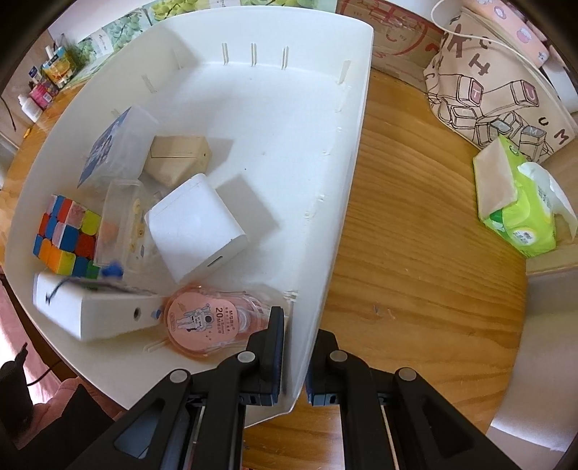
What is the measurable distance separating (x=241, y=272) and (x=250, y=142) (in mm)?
108

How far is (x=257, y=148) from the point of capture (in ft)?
0.556

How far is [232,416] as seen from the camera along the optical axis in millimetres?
51

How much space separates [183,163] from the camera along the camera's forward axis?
0.484 feet

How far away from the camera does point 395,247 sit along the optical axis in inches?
7.32

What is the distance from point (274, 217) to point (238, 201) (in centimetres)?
3.0

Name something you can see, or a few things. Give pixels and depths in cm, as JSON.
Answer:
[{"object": "white bin", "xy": [252, 119], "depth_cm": 17.4}]

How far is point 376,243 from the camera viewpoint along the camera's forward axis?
7.28 inches

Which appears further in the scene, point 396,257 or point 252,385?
point 396,257

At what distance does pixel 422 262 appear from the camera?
18.7 cm

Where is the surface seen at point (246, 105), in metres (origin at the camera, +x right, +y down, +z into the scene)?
(-0.044, -0.141, 0.176)

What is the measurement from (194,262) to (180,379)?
8.0 cm

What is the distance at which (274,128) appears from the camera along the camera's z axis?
6.80 inches

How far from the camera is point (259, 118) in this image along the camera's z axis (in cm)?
17.4

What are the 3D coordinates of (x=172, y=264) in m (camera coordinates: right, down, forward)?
(-0.077, 0.007, 0.128)

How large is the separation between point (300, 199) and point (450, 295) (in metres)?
0.179

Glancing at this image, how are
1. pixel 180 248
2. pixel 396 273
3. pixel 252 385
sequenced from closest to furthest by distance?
pixel 252 385 → pixel 180 248 → pixel 396 273
